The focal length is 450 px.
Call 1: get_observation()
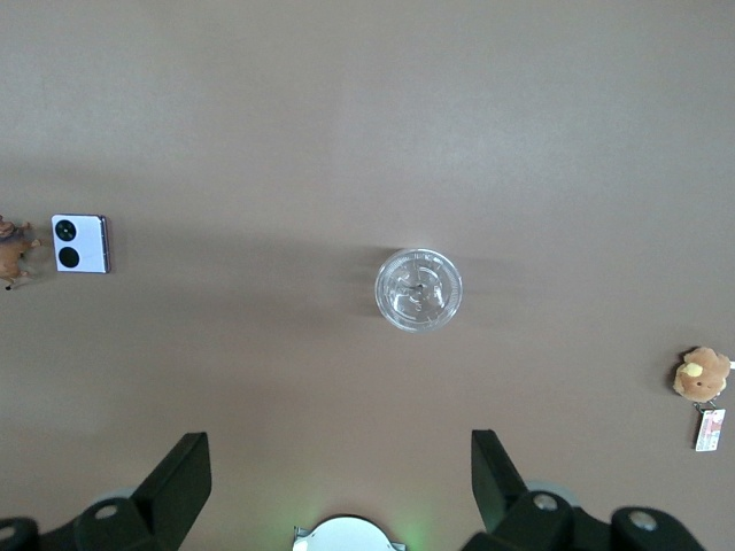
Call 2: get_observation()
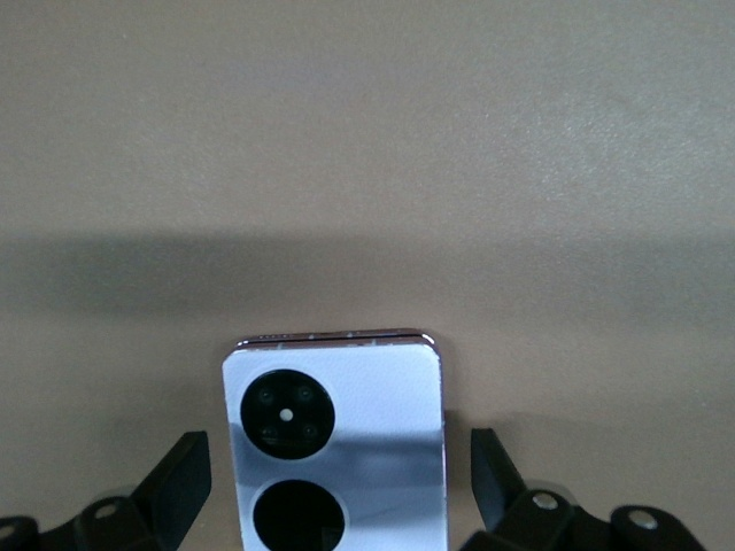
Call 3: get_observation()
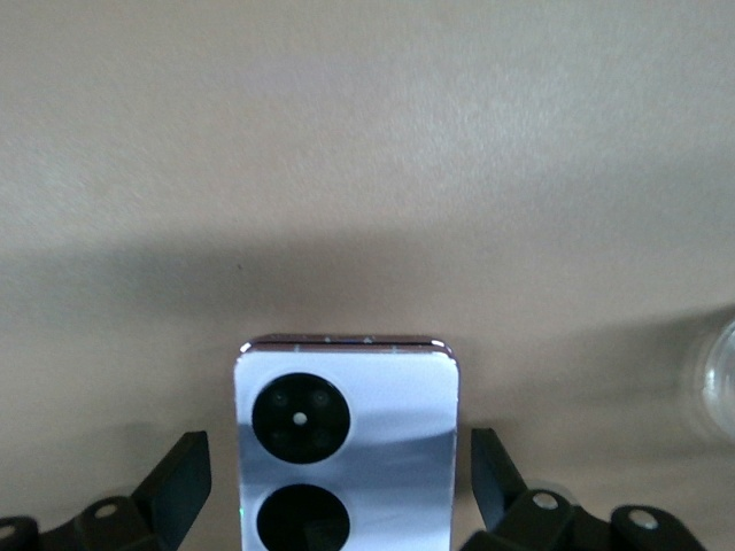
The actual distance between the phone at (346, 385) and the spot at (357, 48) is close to 11 centimetres.
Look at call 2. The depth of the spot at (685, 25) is 14 centimetres.
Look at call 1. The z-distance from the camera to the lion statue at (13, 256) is 64 centimetres.
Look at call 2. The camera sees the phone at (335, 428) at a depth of 15 centimetres.
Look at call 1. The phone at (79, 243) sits 64 centimetres from the camera.
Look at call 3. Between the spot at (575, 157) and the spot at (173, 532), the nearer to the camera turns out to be the spot at (173, 532).
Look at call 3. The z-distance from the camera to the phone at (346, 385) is 15 centimetres.
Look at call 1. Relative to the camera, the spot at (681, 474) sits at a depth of 69 centimetres.
